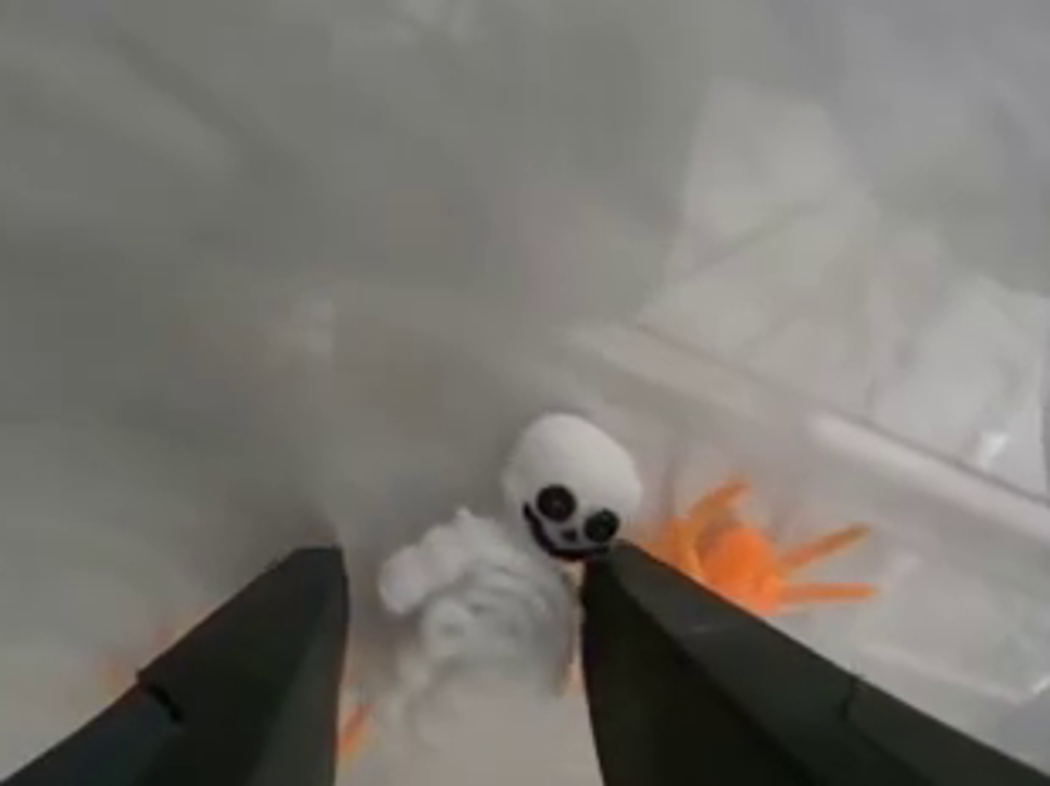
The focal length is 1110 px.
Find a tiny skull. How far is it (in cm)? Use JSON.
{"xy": [570, 482], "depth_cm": 10.4}
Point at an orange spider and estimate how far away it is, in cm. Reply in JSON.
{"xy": [706, 540], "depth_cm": 11.4}
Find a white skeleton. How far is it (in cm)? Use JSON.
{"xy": [472, 577], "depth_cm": 10.6}
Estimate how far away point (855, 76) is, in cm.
9.4
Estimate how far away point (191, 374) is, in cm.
9.3
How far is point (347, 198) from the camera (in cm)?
8.9
